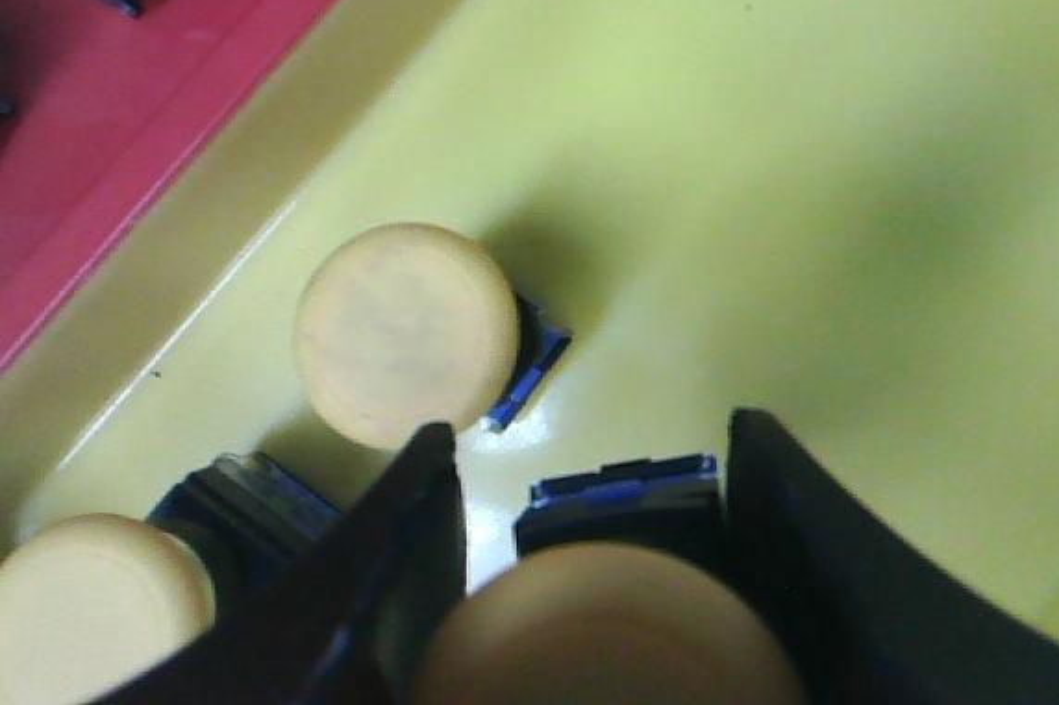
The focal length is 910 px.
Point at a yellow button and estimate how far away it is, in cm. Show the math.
Location: (404, 343)
Opposite edges: (297, 365), (513, 299)
Size in the image = √((513 − 297)² + (365 − 299)²) = 226 px
Actual size ≈ 3.8 cm
Depth = focal length × actual size / size in the image = 910 × 3.8 / 226 = 15.3 cm
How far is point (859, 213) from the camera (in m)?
0.223
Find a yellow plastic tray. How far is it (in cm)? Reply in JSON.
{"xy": [811, 132], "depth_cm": 22.6}
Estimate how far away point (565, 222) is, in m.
0.228
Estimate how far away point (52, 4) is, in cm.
24.5
